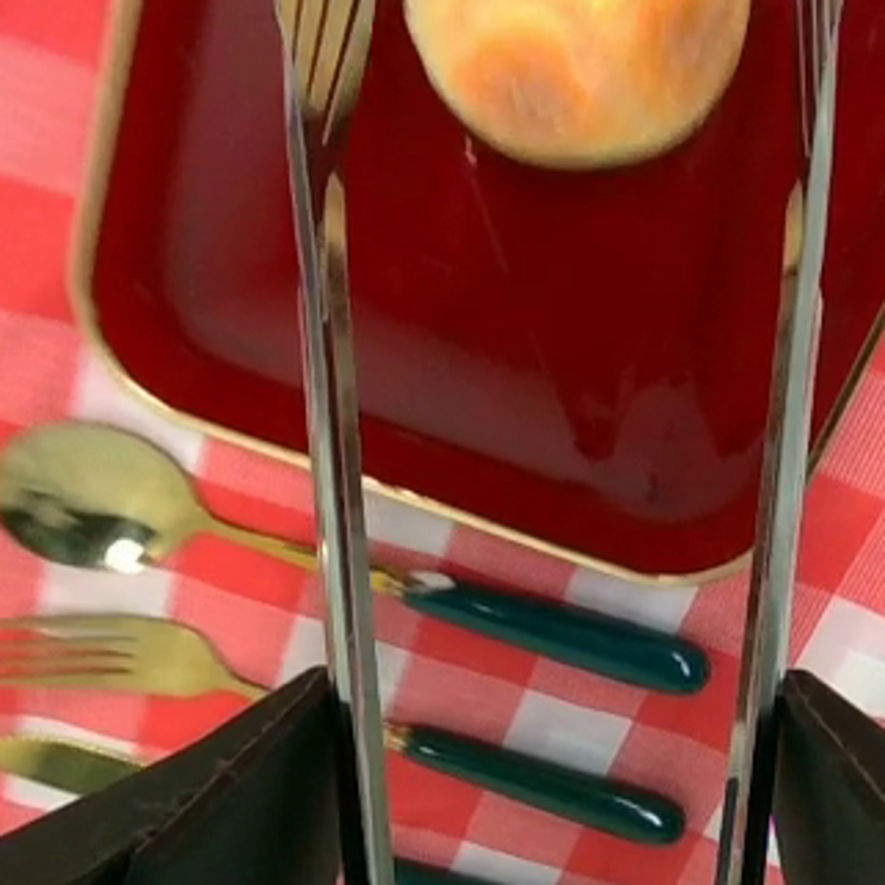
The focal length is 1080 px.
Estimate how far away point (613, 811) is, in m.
0.307
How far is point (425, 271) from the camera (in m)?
0.246
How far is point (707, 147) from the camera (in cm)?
23.5
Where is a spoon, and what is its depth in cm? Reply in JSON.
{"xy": [86, 494], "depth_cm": 26.4}
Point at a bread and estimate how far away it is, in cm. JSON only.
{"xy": [577, 15], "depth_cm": 19.3}
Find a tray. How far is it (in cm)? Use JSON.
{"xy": [566, 332], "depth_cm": 25.2}
